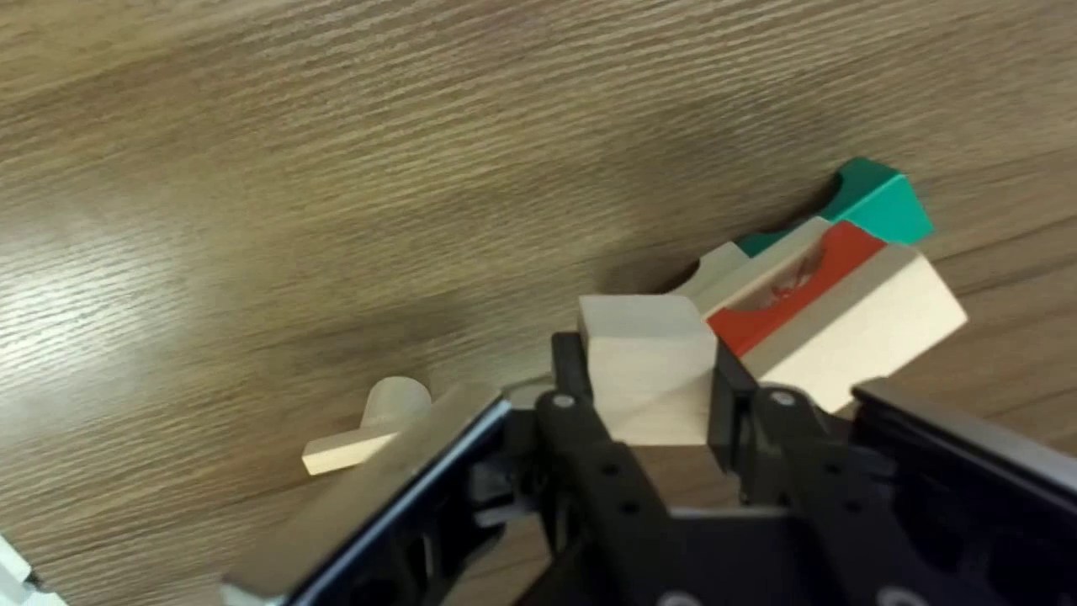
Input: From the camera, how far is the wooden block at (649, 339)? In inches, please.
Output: about 5.7 inches
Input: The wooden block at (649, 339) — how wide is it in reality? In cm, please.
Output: about 2.9 centimetres
